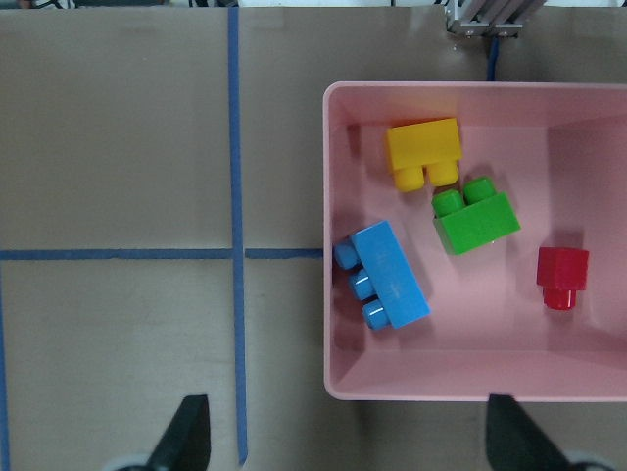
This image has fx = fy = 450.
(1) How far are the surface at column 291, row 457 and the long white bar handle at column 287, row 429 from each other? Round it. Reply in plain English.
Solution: I can't see the long white bar handle here.
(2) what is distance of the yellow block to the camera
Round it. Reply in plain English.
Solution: The yellow block is at a depth of 41 cm.
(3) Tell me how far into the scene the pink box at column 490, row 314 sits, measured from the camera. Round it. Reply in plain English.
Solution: From where the picture was taken, the pink box at column 490, row 314 is about 45 cm away.
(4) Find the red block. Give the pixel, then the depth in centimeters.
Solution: column 560, row 276, 41 cm
